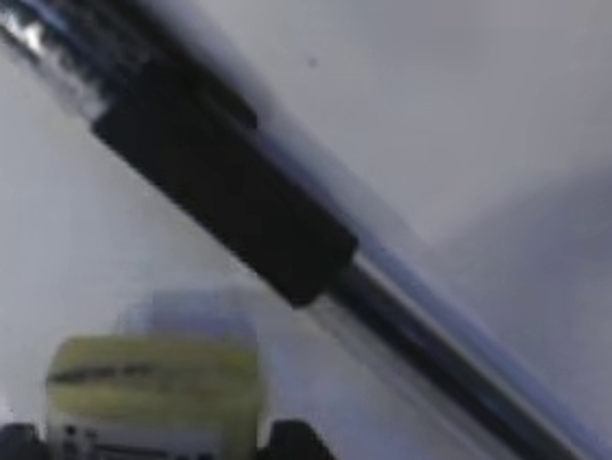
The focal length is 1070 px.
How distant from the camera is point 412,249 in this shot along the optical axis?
0.12m

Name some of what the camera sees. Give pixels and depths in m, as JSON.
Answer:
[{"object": "pen", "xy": [327, 275], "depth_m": 0.117}]

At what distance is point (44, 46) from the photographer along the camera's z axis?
0.361ft

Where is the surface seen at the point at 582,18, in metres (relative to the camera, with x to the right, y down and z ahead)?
(0.028, -0.021, 0.114)

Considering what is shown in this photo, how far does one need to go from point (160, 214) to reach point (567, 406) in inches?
2.05

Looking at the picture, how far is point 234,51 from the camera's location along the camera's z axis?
0.12 meters

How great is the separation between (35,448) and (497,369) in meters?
0.05

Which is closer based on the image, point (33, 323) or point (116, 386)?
point (116, 386)

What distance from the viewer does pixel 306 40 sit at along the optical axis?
0.378ft

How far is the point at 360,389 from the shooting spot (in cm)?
12.9

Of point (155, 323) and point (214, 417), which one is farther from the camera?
point (155, 323)

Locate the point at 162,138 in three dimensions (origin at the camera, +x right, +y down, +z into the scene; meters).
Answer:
(-0.015, -0.010, 0.112)

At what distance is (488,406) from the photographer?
128mm

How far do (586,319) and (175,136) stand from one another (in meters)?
0.05

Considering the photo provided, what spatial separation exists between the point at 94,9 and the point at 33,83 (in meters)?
0.01

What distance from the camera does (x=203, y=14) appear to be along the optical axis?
114mm

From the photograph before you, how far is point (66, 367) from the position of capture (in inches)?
4.17
